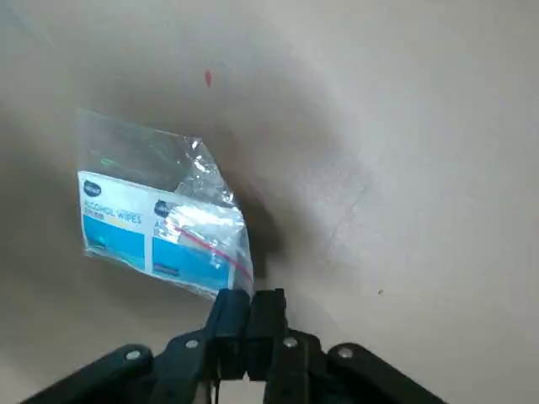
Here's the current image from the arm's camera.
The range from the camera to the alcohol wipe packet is 17.0 cm.
